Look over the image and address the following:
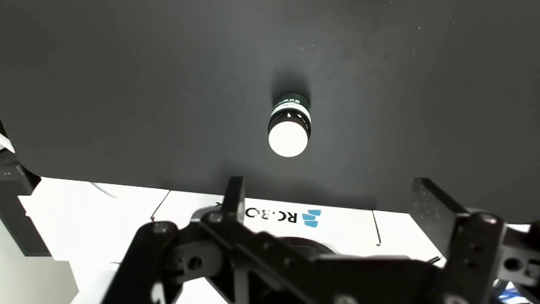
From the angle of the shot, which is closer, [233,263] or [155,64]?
[233,263]

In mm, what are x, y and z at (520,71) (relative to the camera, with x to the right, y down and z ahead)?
(372, -123, 464)

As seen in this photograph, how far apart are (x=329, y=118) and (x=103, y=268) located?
27.38 inches

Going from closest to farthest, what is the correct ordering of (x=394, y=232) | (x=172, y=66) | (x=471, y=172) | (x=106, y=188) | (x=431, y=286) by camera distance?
(x=431, y=286)
(x=172, y=66)
(x=471, y=172)
(x=394, y=232)
(x=106, y=188)

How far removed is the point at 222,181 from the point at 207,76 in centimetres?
21.2

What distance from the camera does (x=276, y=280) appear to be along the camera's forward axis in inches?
3.14

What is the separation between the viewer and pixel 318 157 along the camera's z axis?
572mm

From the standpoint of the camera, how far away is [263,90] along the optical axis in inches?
20.34

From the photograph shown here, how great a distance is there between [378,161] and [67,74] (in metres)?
0.57

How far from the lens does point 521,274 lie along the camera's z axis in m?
0.11

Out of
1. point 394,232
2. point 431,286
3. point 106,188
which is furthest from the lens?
point 106,188

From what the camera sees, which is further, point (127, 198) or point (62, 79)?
point (127, 198)

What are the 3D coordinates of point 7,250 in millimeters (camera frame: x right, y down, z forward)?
(-1004, 368, 1177)

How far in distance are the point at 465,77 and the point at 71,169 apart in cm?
74.7

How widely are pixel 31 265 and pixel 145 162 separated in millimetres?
1099

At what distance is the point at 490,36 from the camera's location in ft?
1.46

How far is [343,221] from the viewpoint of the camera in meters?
0.59

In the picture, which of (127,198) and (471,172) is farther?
(127,198)

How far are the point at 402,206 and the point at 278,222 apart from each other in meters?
0.25

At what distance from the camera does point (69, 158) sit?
627 mm

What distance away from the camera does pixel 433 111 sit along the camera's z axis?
0.51 metres

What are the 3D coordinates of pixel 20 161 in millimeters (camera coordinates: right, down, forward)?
(-521, 16, 642)

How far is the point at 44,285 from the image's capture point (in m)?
1.37
